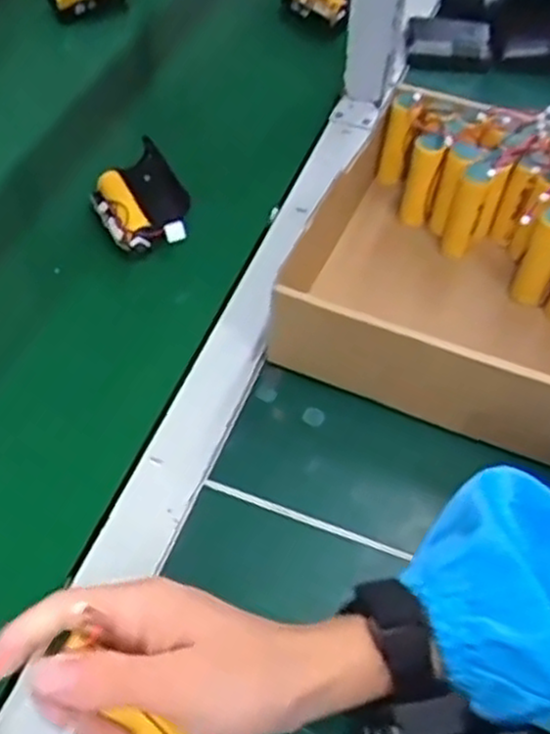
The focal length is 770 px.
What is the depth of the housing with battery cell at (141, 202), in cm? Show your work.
Edge pixels: (145, 136), (128, 253)
Real size ≈ 8.9 cm
Apparent size = √((145 − 128)² + (253 − 136)²) = 118 px
Distance = focal length × real size ÷ apparent size = 770 × 8.9 ÷ 118 = 58.1 cm
